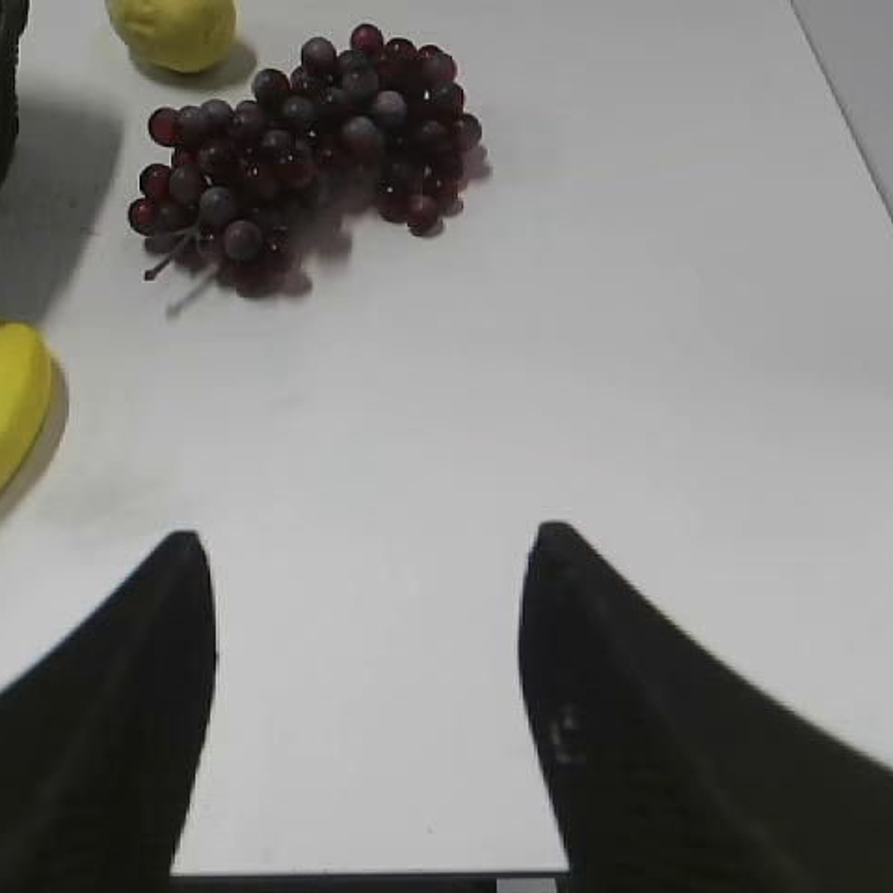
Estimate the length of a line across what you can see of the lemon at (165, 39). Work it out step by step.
Physical size ~ 6.8 cm
Endpoints: (119, 39), (235, 39)
Apparent size = 235 - 119 = 116 px
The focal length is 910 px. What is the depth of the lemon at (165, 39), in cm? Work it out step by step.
Depth = focal length * physical size / apparent size = 910 * 6.8 / 116 = 53.3 cm
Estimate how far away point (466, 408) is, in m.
0.41
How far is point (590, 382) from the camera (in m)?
0.42
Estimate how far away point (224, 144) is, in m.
0.44
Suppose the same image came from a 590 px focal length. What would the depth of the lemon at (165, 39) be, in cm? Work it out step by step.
Depth = focal length * physical size / apparent size = 590 * 6.8 / 116 = 34.6 cm
